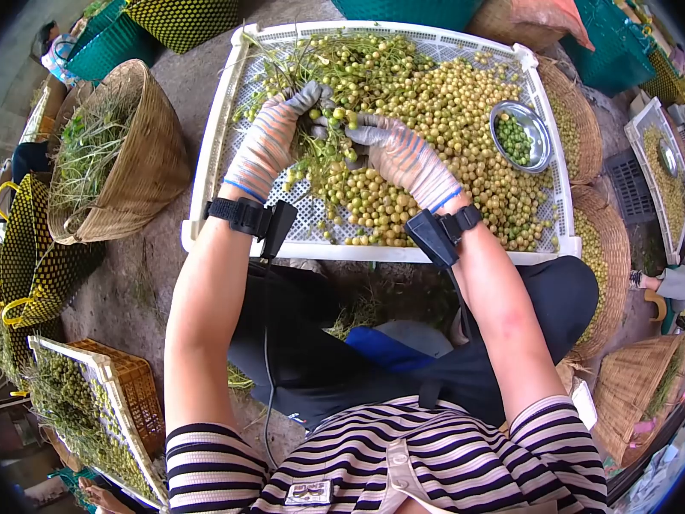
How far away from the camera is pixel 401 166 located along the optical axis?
0.297 metres

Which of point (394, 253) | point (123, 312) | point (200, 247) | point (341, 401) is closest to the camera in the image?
point (200, 247)

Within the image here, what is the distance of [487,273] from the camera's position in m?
0.277

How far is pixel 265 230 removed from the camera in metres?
0.298

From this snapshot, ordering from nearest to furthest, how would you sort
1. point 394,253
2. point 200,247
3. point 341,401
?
point 200,247 < point 341,401 < point 394,253

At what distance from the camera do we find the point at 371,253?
42.9 cm

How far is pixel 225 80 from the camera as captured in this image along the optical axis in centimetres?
47.6

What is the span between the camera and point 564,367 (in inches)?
21.23

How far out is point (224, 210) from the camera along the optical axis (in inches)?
9.88

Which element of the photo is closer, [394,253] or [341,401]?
[341,401]

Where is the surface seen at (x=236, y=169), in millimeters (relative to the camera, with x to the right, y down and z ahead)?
(-115, -94, 258)

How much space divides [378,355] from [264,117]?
19.17 inches

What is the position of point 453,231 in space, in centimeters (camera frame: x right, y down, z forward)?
(12.4, -2.8, 27.6)

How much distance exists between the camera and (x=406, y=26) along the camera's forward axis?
46.7 centimetres

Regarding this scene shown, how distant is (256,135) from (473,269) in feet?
0.960

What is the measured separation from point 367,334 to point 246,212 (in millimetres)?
395

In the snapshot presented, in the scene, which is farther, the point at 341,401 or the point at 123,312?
the point at 123,312

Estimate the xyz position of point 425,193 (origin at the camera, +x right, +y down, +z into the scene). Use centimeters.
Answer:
(10.3, -7.8, 31.1)

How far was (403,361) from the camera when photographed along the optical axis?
54.6 centimetres

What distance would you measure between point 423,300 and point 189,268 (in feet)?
2.198

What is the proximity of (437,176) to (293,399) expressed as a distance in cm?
37.0

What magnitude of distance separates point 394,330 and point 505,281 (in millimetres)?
335

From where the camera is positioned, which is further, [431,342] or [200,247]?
[431,342]
